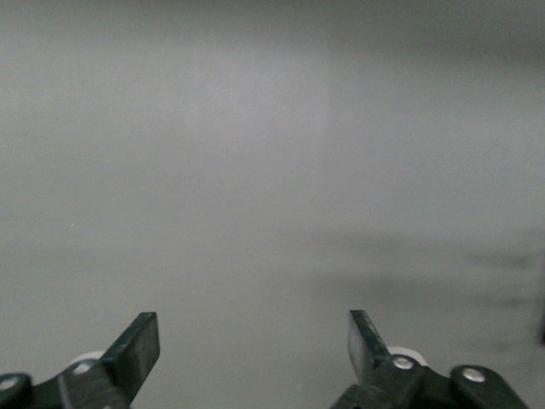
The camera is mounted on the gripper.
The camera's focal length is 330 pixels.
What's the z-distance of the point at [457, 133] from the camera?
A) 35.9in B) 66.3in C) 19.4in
C
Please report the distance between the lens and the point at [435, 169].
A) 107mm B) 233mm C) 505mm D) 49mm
C
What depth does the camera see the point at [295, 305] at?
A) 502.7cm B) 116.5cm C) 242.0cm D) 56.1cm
D
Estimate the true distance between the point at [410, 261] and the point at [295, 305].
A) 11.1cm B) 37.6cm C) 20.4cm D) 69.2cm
C
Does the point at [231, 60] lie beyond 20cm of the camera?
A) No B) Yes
B
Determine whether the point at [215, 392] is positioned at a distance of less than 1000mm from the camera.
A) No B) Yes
B
